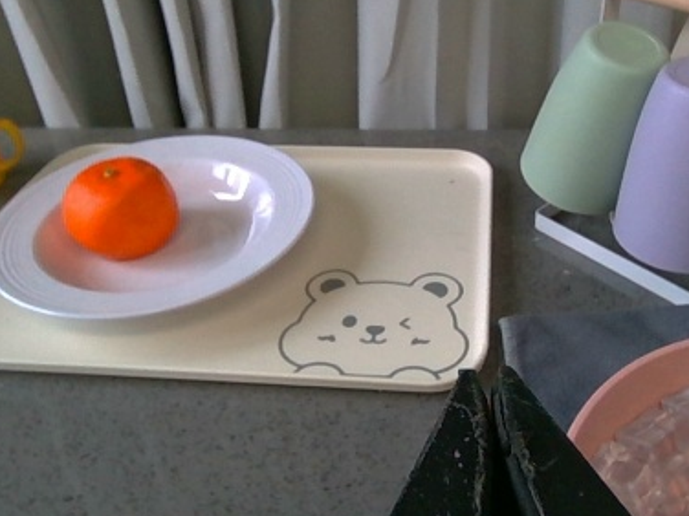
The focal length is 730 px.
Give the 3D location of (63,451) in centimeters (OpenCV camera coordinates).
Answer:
(-14.7, 10.2, 40.8)

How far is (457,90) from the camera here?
648 millimetres

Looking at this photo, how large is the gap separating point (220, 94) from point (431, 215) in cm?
25.3

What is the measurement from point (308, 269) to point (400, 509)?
0.441 meters

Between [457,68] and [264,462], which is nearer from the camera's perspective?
[264,462]

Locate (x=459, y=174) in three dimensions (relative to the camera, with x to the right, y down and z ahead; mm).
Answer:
(96, -70, 599)

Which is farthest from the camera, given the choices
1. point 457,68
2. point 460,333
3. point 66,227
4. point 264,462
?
point 457,68

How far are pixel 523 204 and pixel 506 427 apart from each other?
0.491 metres

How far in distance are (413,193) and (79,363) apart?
0.271 meters

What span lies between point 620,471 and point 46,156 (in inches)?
23.32

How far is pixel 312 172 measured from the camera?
62.0 cm

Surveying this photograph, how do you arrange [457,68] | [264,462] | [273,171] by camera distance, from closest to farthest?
[264,462] → [273,171] → [457,68]

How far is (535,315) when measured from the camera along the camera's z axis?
16.90 inches

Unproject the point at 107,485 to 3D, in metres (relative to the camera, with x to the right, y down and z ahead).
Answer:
(-0.118, 0.114, 0.386)

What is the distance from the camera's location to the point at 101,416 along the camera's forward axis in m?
0.426

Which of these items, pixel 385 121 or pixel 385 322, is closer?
pixel 385 322

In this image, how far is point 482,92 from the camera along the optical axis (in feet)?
2.114

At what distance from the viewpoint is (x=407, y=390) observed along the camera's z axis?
0.404m

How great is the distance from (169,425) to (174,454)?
0.022 metres

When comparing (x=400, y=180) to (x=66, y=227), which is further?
(x=400, y=180)

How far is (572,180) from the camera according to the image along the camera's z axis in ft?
1.443

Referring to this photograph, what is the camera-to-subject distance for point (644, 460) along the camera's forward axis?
27.1 centimetres

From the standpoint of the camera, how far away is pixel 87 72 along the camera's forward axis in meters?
0.722
